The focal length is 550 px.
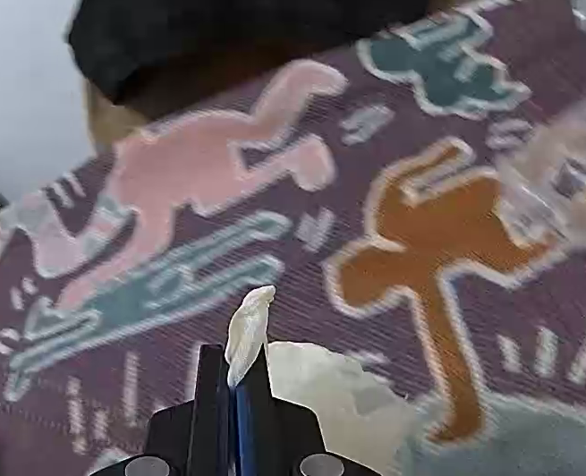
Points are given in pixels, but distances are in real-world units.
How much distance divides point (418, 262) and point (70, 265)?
0.29 m

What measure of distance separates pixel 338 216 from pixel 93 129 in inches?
17.12

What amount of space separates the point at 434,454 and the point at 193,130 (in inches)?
12.37

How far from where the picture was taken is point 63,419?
1.038 ft

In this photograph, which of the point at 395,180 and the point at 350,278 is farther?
the point at 395,180

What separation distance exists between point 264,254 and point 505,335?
0.530 ft

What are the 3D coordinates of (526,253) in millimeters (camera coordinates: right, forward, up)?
(122, 269, -9)

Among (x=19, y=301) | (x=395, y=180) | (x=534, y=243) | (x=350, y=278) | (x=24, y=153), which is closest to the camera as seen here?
(x=534, y=243)

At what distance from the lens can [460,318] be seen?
261 mm

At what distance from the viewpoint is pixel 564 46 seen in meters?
0.36

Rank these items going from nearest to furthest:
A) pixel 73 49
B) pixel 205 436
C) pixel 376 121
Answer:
pixel 205 436, pixel 376 121, pixel 73 49

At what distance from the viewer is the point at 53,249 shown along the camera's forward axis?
0.46 metres

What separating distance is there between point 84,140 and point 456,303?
1752mm

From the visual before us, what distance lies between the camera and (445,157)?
340mm

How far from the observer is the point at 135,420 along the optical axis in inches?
11.61

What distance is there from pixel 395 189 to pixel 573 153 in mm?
115

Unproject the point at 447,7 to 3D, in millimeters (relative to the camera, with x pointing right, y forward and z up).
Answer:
(164, 516, 232)

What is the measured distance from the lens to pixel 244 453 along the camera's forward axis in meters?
0.09

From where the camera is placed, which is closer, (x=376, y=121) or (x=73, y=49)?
(x=376, y=121)

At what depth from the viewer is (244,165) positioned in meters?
0.42

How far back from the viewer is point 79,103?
1.70m

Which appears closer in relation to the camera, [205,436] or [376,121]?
[205,436]

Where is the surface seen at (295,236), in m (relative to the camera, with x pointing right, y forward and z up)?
(0.002, 0.348, 0.001)
